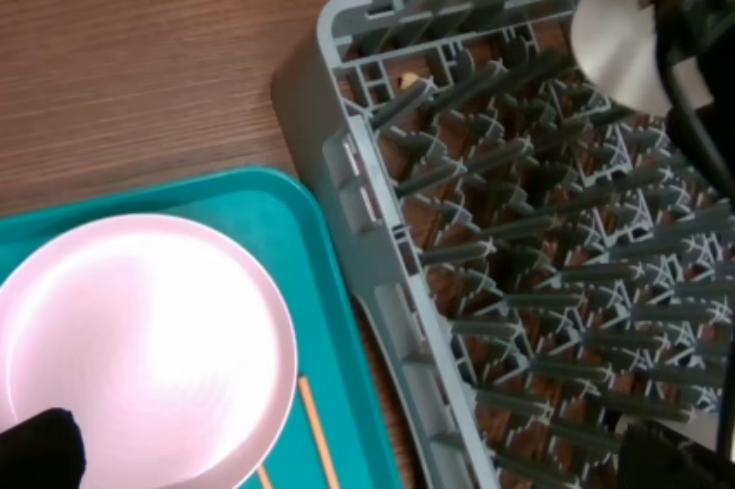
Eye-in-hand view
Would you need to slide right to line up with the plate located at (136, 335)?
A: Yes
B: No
B
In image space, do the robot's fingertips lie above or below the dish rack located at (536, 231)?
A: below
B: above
A
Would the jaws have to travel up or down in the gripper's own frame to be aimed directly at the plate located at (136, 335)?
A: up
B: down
B
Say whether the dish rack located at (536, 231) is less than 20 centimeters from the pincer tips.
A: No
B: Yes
A
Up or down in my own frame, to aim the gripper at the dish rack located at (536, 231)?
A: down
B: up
A
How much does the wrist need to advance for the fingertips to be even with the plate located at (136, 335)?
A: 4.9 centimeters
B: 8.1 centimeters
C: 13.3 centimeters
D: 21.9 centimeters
D
